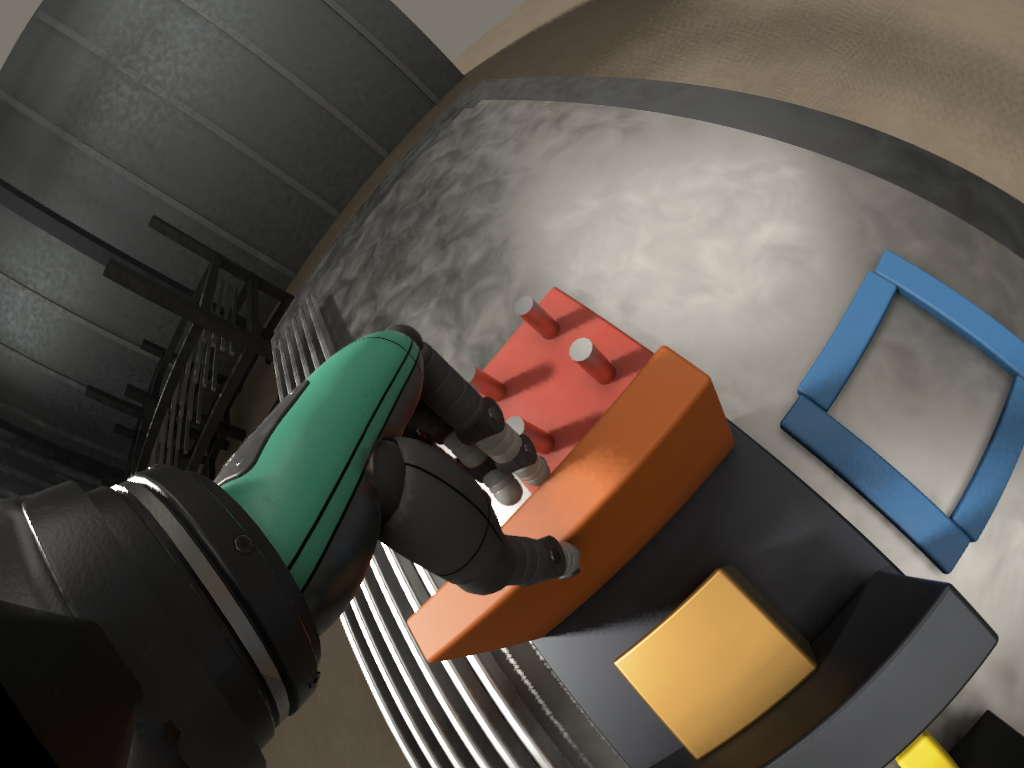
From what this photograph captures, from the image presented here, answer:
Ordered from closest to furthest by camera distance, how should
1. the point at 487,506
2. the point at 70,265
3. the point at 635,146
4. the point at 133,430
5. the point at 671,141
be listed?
the point at 487,506
the point at 671,141
the point at 635,146
the point at 70,265
the point at 133,430

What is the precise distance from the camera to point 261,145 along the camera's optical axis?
2686mm

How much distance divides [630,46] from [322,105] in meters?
2.529

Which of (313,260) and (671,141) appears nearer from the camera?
(671,141)

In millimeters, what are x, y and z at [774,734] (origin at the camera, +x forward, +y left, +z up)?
(103, -108, -145)

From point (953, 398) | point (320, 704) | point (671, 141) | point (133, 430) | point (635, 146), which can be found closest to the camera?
point (953, 398)

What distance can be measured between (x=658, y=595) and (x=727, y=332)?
0.217 meters

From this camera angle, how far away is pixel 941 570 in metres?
0.149

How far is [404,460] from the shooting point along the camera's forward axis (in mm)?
96

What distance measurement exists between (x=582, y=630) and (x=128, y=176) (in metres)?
4.161

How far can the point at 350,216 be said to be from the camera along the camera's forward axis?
3231 mm

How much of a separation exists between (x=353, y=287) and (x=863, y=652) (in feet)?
2.786

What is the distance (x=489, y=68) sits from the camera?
9.819 ft

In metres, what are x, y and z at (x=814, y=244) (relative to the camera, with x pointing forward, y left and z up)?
(0.289, -0.272, 0.125)

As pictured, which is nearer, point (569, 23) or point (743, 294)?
point (743, 294)

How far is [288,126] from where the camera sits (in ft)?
8.933

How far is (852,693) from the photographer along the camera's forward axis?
8.0 centimetres

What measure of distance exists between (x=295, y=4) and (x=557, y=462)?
406.4 centimetres

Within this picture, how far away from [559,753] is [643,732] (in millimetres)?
85

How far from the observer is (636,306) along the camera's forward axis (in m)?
0.379

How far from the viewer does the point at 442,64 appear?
10.070 ft

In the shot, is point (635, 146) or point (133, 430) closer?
point (635, 146)

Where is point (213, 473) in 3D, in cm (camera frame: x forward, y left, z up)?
(272.6, 243.6, -73.0)
